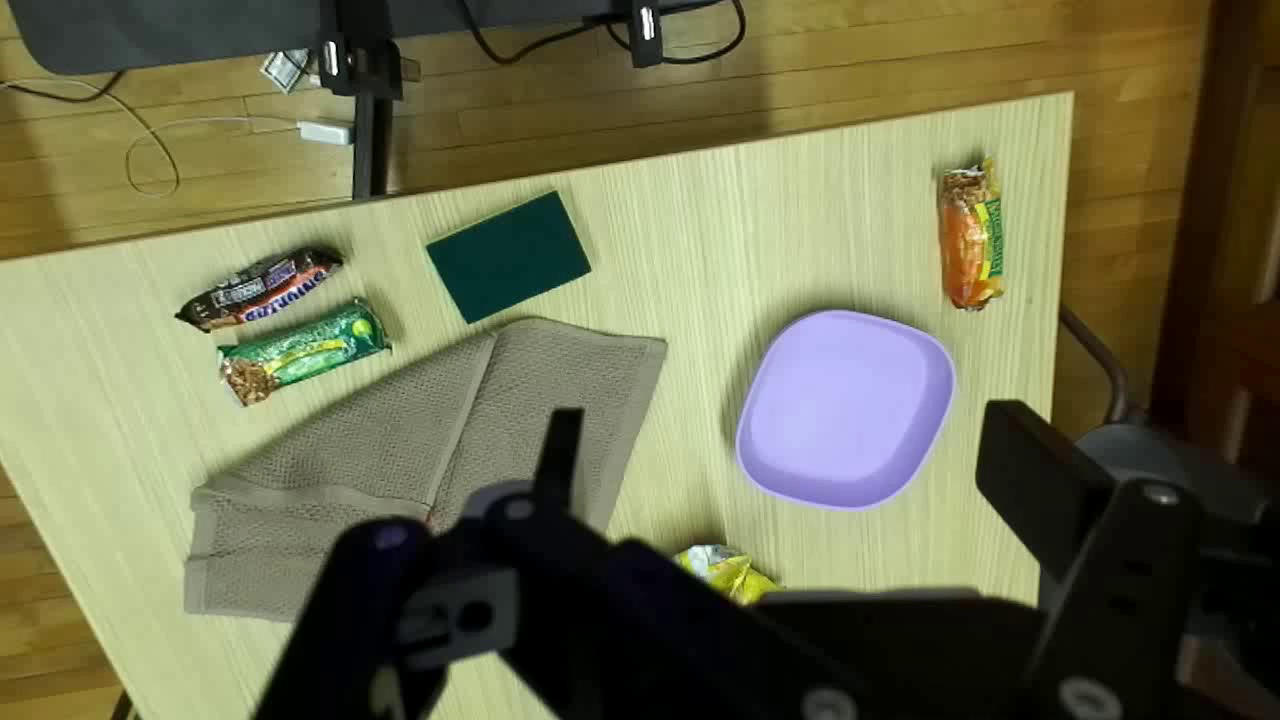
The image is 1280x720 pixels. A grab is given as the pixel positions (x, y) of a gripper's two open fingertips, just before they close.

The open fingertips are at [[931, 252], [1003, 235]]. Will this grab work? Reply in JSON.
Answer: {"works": true}

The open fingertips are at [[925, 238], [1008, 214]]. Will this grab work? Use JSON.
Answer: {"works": true}

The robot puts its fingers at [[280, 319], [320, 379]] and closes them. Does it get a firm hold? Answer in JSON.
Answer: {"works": true}

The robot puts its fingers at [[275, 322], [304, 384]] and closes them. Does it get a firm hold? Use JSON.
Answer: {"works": true}

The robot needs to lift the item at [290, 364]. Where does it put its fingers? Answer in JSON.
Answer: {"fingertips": [[287, 314], [326, 379]]}

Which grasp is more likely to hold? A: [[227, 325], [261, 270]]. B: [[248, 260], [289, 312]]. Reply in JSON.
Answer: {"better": "B", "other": "too_narrow"}

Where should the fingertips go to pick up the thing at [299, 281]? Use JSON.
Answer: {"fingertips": [[246, 256], [287, 318]]}

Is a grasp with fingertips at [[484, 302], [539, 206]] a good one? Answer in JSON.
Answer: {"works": false, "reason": "too_narrow"}

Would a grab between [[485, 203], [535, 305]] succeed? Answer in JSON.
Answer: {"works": true}

